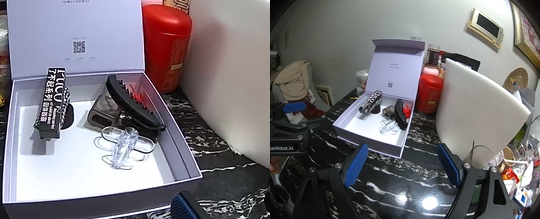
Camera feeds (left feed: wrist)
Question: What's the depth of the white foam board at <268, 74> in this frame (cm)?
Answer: 32.3 centimetres.

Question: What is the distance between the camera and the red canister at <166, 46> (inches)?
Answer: 16.5 inches.

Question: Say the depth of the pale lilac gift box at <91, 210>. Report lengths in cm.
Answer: 25.4 centimetres.

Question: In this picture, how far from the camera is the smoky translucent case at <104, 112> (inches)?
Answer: 14.4 inches.

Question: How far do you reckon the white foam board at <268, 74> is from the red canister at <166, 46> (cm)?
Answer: 18.1 centimetres.

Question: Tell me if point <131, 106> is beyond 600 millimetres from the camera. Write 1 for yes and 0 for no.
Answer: 0

